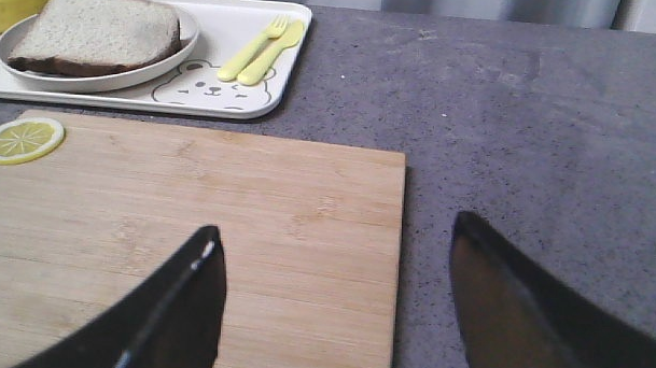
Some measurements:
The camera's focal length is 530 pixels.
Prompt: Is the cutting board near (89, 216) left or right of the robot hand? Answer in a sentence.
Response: From the hand's current position, the cutting board near (89, 216) is to the left.

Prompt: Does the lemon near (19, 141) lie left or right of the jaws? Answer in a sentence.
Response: To grasp the lemon near (19, 141), the jaws have to slide left.

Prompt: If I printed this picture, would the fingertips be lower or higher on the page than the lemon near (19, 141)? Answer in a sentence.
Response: The fingertips are lower in the picture.

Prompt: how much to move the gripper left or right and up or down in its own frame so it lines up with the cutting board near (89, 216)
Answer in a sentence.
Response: The sideways and vertical offset from the gripper's axis to the cutting board near (89, 216) is 6.5 inches left and 4.7 inches down.

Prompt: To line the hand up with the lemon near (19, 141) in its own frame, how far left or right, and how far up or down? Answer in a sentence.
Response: In gripper coordinates, pointing the fingers straight at the lemon near (19, 141) calls for a shift of 9.7 inches left and 3.7 inches down.

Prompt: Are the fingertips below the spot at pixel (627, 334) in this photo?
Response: No.

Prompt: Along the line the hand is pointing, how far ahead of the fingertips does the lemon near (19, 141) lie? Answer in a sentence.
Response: The lemon near (19, 141) lies ahead of the gripper tips, along the gripper axis, by 11.1 inches.

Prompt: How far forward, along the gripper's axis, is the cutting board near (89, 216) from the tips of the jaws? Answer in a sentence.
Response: Along the tool axis, the cutting board near (89, 216) sits beyond the tool tip by 8.3 inches.

